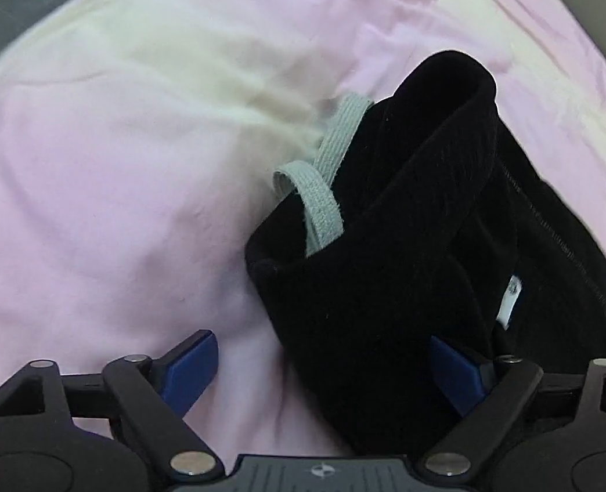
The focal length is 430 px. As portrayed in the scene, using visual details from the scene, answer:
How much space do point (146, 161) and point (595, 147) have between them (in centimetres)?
63.2

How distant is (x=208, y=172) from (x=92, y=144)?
2.19 inches

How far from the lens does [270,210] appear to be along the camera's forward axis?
0.202 meters

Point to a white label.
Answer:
[510,300]

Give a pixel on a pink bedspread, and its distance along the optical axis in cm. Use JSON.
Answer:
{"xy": [88, 149], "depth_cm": 16.9}

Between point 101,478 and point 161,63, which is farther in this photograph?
point 161,63

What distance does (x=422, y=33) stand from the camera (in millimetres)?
375

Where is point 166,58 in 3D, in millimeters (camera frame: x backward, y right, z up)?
(-207, -74, 99)

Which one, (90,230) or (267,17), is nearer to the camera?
(90,230)

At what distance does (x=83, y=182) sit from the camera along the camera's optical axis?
0.163 metres

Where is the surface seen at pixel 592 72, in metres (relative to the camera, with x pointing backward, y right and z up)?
(-0.672, 0.581, 0.348)

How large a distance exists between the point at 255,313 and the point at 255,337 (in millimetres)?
10

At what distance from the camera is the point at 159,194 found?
17.7cm

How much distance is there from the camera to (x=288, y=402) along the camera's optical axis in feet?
0.557

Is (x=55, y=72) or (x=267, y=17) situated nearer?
(x=55, y=72)

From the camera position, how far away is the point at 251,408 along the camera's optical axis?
16.2 cm

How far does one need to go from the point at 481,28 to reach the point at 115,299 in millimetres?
552

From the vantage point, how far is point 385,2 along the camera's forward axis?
349mm

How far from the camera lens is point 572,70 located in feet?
2.085

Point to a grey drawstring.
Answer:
(326, 172)
